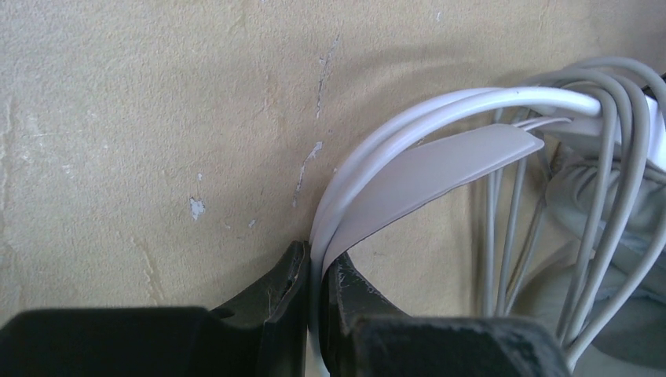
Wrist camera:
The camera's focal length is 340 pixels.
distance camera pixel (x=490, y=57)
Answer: Approx. 17.7 cm
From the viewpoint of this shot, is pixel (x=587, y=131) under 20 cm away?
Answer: Yes
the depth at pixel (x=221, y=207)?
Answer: Approx. 13.7 cm
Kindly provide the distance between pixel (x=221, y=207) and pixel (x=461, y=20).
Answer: Approx. 14.4 cm
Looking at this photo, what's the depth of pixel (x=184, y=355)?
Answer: Approx. 3.2 cm
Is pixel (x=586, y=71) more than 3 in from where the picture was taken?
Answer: Yes
